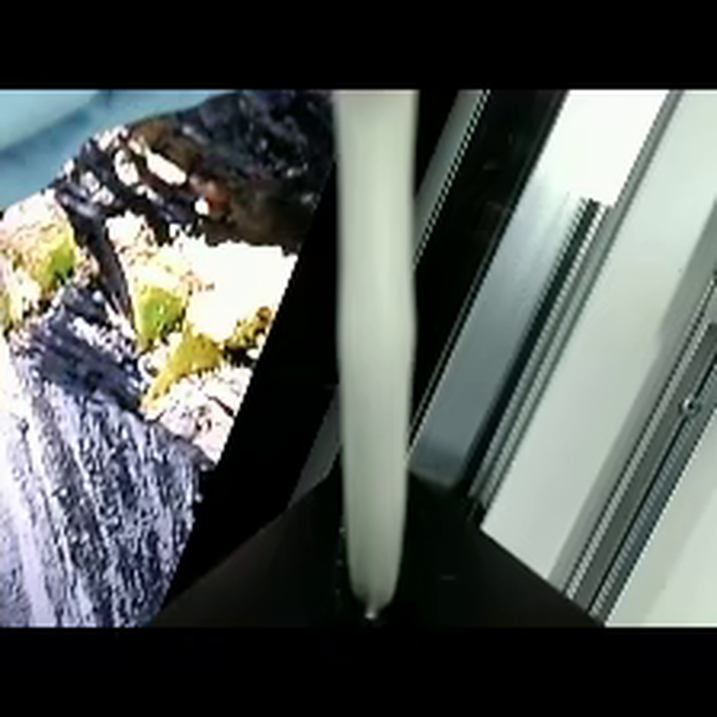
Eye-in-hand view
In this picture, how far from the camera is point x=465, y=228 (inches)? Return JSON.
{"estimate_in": 12.6}
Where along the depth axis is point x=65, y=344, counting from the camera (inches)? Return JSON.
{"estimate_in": 13.6}
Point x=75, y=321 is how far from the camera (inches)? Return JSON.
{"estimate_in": 13.6}
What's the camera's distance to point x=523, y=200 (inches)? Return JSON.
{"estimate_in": 12.5}
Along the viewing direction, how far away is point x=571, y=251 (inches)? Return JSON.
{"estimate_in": 12.4}
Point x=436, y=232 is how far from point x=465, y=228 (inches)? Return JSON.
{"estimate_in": 0.5}
